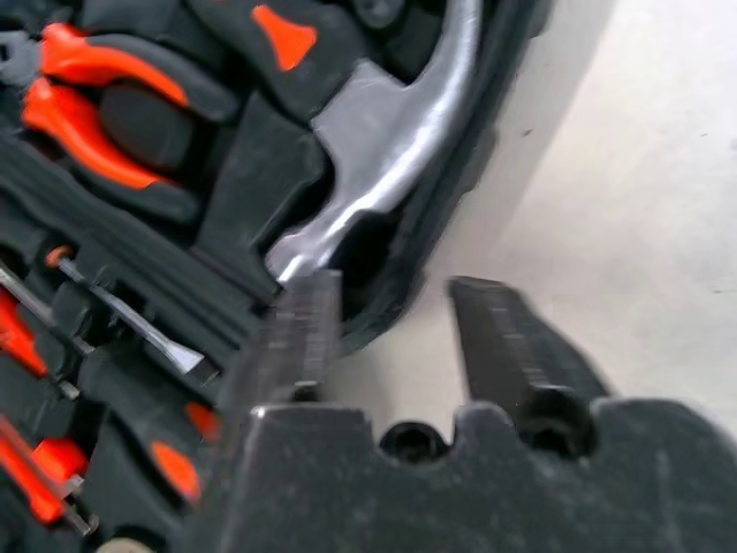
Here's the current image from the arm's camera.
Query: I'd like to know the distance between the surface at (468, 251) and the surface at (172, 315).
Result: Roughly 10.5cm.
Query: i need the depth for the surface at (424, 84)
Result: Roughly 11.9cm.
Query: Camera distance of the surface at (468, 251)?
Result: Roughly 14.9cm.
